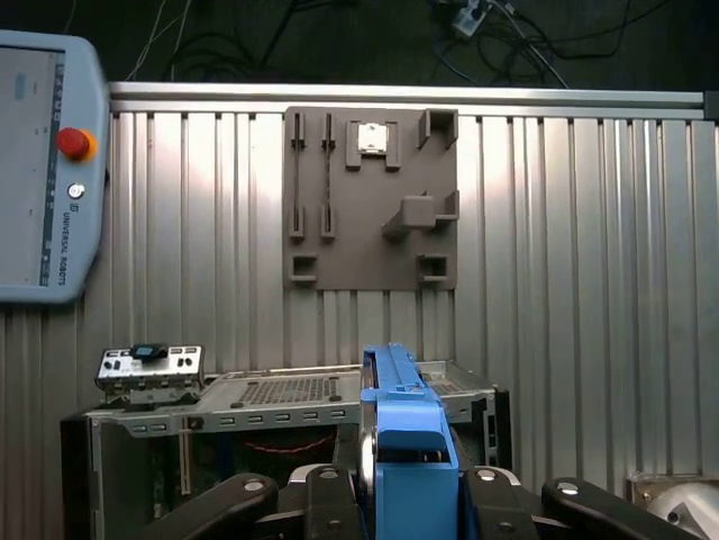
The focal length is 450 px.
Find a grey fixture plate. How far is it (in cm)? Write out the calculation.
Position in the image: (371, 197)
Endpoints: (371, 108), (371, 289)
Span in pixels = 289 − 108 = 181 px
True span ≈ 21.5 cm
Distance = focal length × true span / span in pixels = 450 × 21.5 / 181 = 53.5 cm
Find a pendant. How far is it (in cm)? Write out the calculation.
Position in the image: (45, 169)
Endpoints: (55, 35), (55, 303)
Span in pixels = 303 − 35 = 268 px
True span ≈ 29.3 cm
Distance = focal length × true span / span in pixels = 450 × 29.3 / 268 = 49.2 cm
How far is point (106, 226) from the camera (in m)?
0.513
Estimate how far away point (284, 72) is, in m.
1.361
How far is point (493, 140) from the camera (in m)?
0.550
